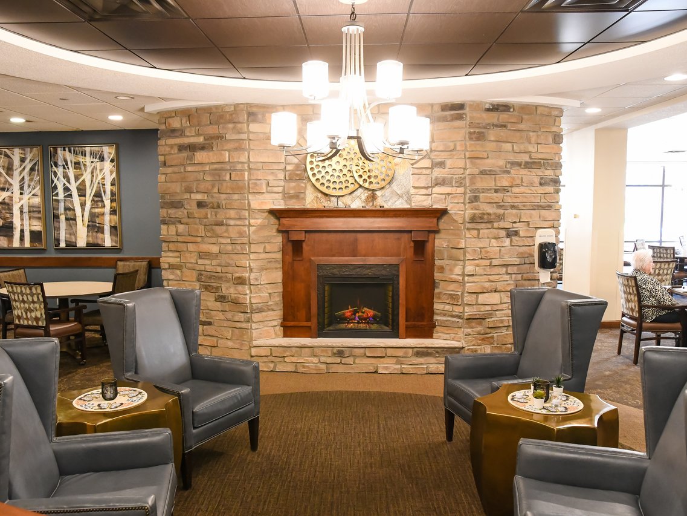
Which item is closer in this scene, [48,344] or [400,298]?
[48,344]

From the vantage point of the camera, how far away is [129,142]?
6.62 m

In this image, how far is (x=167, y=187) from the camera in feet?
16.9

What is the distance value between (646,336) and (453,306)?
2.97m

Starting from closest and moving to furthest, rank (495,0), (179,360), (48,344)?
(48,344) → (495,0) → (179,360)

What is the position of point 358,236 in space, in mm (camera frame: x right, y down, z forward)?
(139, -202, 4982)

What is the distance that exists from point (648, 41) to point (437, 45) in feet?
4.45

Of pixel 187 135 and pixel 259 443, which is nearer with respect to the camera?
pixel 259 443

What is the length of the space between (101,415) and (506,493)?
1.89 metres

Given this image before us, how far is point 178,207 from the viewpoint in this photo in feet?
16.8

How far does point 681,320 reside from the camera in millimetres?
5166

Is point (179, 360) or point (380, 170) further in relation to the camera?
point (380, 170)

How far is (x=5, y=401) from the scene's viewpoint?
1.62m

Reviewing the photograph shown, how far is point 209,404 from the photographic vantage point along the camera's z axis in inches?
116

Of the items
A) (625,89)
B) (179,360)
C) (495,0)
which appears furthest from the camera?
(625,89)

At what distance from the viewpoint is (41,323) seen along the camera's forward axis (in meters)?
4.72

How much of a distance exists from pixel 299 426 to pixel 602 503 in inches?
83.5

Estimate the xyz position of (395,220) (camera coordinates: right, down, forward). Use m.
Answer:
(0.47, -0.34, 4.87)

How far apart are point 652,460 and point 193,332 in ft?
8.52

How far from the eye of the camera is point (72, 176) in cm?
670

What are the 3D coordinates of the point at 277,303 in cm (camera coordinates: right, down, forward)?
(-63, 43, 507)

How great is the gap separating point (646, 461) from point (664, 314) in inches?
144

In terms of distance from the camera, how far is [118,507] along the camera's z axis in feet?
5.67
